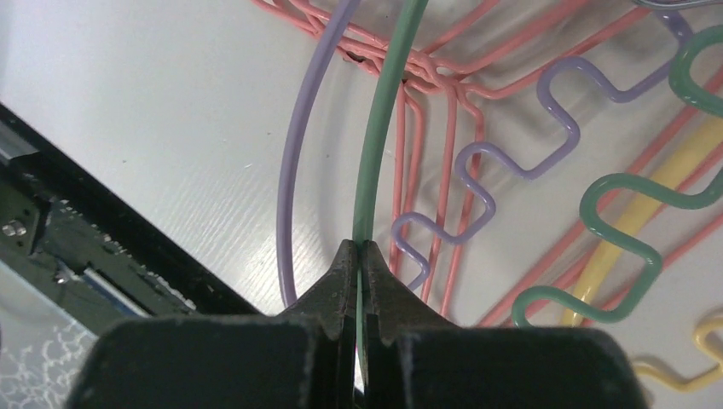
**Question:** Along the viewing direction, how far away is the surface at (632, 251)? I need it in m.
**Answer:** 0.182 m.

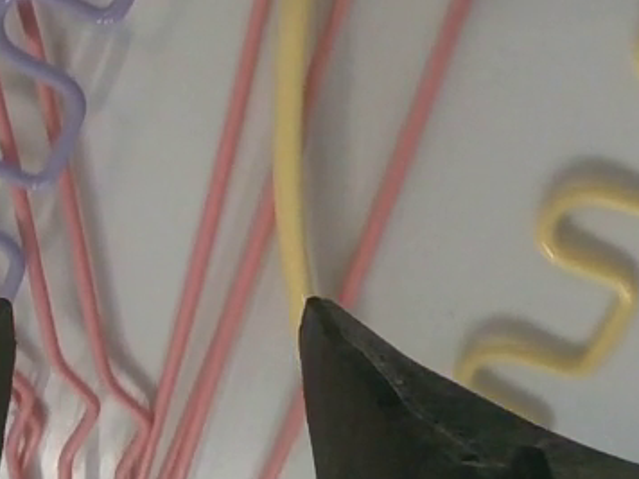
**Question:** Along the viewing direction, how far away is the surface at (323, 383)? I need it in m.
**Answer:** 0.130 m.

